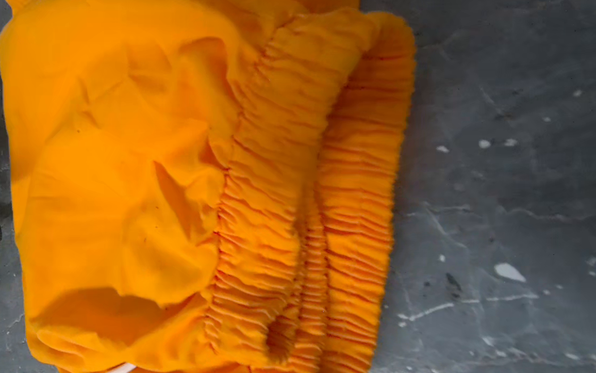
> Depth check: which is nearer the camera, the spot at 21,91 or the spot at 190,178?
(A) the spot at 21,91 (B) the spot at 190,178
B
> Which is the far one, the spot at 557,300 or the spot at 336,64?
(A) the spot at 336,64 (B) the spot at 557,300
B
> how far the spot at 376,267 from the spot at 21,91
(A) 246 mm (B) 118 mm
A
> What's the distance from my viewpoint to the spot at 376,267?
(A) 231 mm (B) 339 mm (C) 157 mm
C
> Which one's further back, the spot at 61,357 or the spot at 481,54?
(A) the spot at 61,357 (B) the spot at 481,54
A
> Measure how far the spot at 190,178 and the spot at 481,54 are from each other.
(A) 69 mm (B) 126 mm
B
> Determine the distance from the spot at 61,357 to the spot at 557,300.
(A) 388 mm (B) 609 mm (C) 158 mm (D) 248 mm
D
